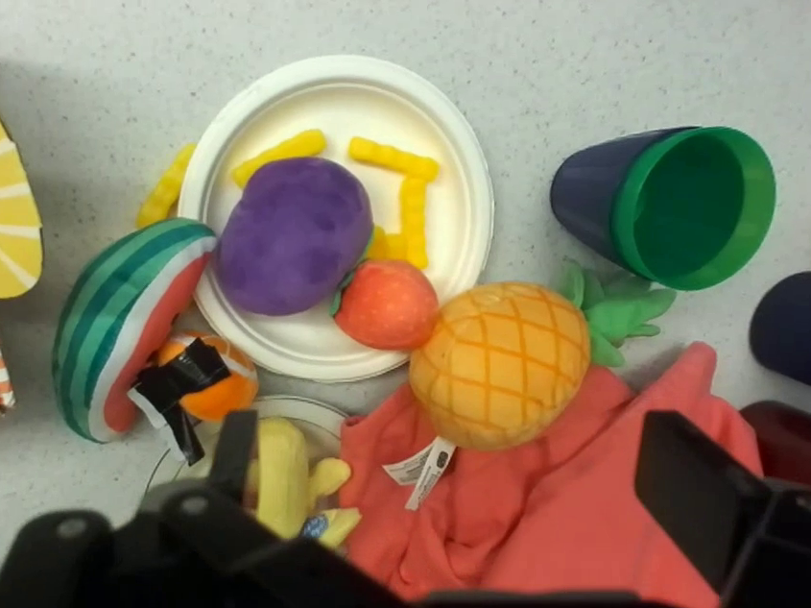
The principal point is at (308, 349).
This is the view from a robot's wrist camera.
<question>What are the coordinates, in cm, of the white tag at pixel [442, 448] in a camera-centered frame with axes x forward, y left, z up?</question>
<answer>38.5, -7.4, -5.5</answer>
